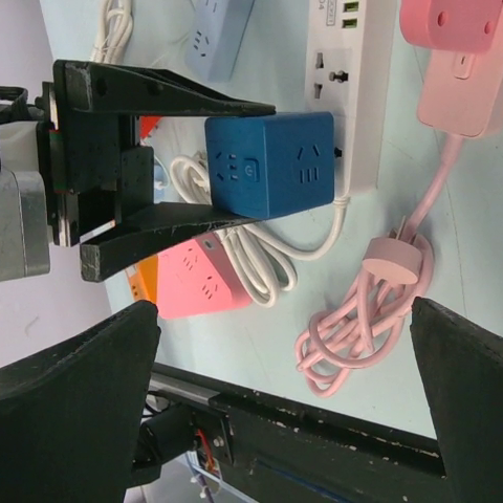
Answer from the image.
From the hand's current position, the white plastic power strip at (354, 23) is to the right.
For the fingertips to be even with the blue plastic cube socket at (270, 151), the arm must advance 12 centimetres.
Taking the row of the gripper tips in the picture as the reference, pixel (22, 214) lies above it.
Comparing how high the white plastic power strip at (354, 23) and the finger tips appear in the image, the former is higher.
